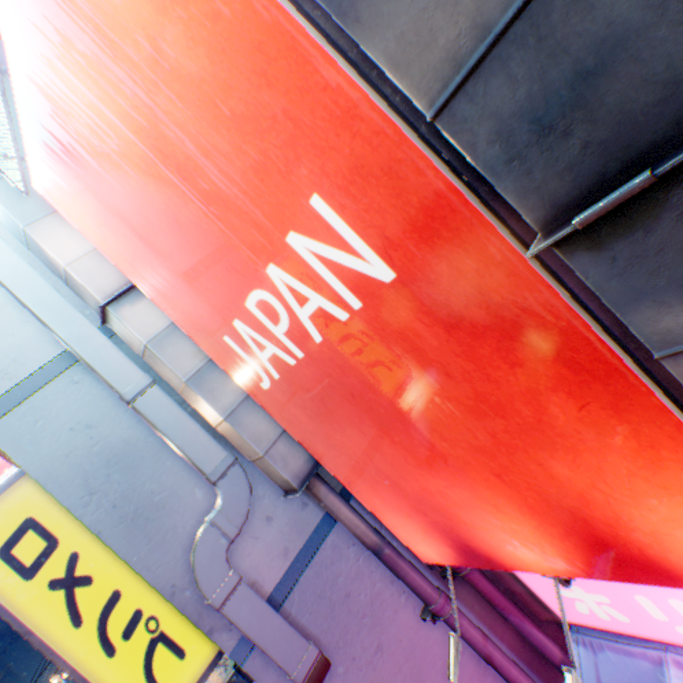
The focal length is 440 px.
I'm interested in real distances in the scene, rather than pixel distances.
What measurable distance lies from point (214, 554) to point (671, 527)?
340 centimetres

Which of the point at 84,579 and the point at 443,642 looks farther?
the point at 443,642

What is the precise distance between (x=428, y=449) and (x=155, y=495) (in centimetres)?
265

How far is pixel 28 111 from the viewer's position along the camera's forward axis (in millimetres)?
3033

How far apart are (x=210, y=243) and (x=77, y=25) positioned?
126 cm

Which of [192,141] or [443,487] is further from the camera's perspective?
[443,487]

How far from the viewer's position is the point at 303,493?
466cm

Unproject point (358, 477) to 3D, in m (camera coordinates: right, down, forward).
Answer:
(0.14, 1.19, 3.84)

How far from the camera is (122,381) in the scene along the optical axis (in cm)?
408

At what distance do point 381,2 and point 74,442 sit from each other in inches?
162

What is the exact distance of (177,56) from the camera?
1965 mm

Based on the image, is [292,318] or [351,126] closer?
[351,126]

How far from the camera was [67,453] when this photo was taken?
3834mm

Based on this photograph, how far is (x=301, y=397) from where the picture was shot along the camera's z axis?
11.4 feet

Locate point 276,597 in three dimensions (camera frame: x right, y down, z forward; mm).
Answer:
(-625, 2427, 4192)

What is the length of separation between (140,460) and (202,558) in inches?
41.6

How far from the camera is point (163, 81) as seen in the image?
2.11m

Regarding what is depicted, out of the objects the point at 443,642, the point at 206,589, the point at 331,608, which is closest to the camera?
the point at 206,589

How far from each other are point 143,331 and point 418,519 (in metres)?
2.96

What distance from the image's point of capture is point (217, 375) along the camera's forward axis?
13.8ft

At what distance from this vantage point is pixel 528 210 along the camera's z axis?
130 cm

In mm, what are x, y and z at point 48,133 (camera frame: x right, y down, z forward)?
(-2095, -1487, 3067)

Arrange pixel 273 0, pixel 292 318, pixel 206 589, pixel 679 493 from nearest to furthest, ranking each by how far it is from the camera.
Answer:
pixel 273 0
pixel 679 493
pixel 292 318
pixel 206 589
